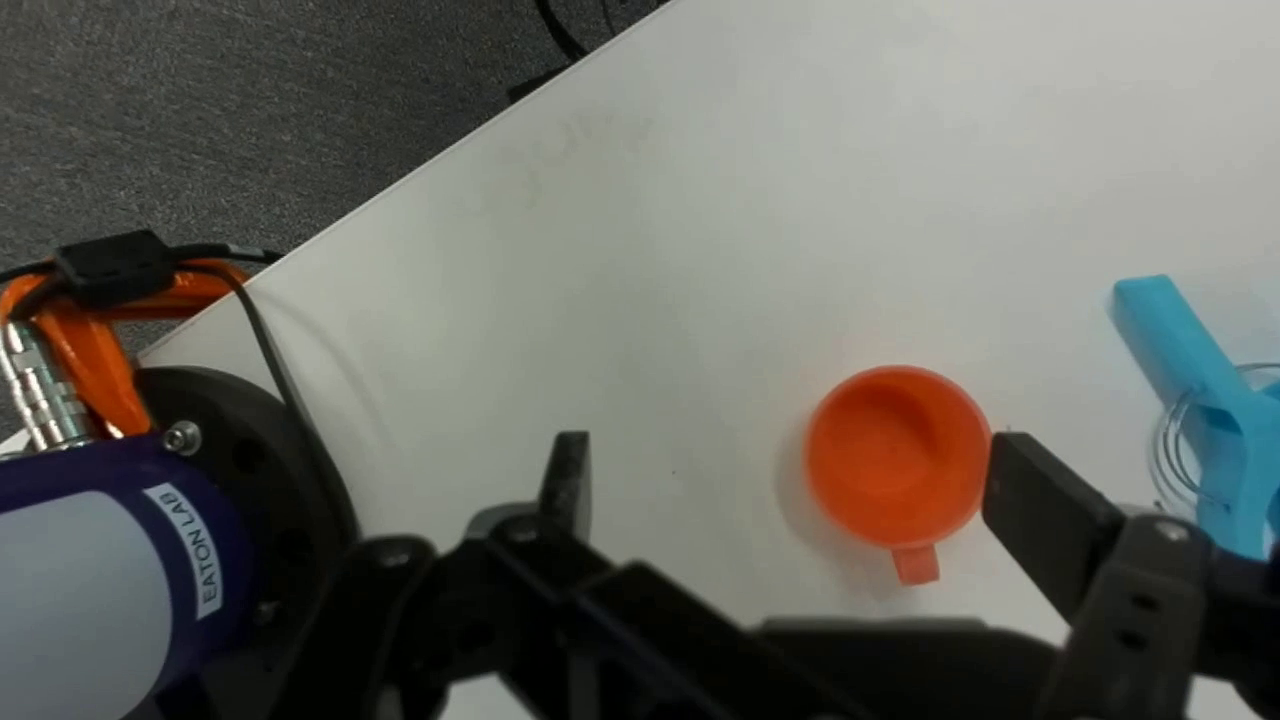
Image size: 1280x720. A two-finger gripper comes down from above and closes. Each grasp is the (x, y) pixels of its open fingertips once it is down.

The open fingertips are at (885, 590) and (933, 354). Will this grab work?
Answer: Yes

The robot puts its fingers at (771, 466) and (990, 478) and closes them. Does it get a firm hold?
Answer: Yes

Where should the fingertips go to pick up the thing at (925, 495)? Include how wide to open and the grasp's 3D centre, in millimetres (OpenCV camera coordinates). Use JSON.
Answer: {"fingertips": [[768, 449], [987, 489]], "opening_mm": 77, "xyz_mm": [84, 39, 263]}

